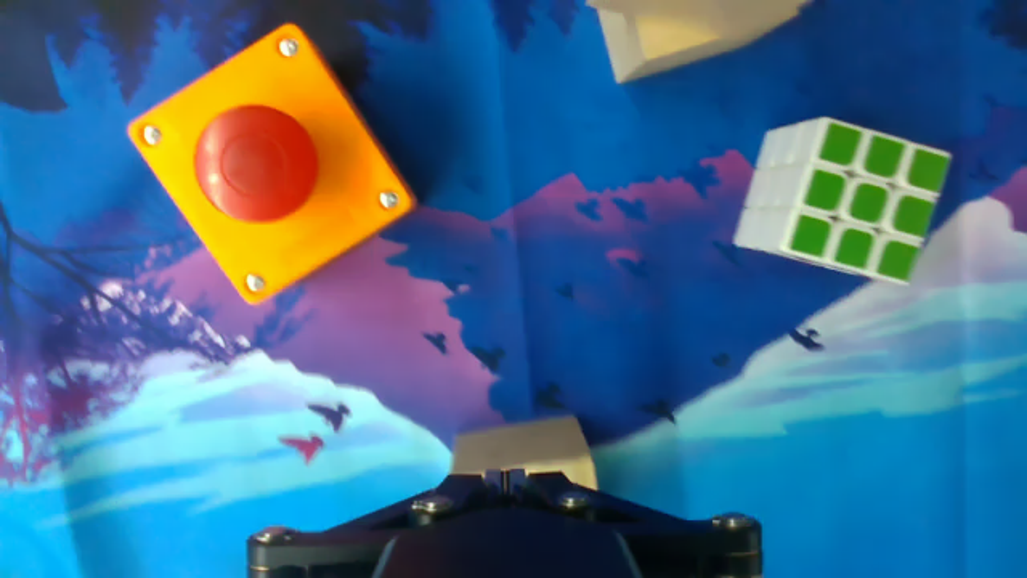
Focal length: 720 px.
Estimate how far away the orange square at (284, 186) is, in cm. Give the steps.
True size ≈ 7.8 cm
Endpoints: (209, 72), (331, 257)
Size in the image = √((331 - 209)² + (257 - 72)²) = 222 px
Distance from the camera = focal length × true size / size in the image = 720 × 7.8 / 222 = 25.3 cm
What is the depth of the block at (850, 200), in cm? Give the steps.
True size ≈ 7.3 cm
Endpoints: (755, 174), (929, 222)
Size in the image = √((929 - 755)² + (222 - 174)²) = 180 px
Distance from the camera = focal length × true size / size in the image = 720 × 7.3 / 180 = 29.2 cm
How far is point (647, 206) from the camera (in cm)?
33.8
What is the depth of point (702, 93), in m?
0.33
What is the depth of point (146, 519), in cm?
33.9
